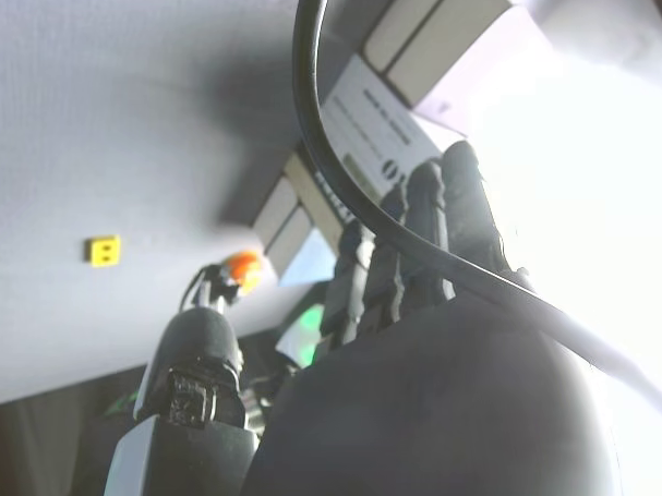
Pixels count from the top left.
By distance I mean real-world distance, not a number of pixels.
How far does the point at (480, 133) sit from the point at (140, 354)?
The distance is about 65.5 cm.
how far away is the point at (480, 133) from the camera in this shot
About 38.7 cm.
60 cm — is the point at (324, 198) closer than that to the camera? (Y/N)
Y.
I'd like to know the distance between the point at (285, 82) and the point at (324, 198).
I'd say 11.2 cm.
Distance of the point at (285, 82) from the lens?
Looks like 32.1 cm.
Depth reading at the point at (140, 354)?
It's about 64.7 cm away.
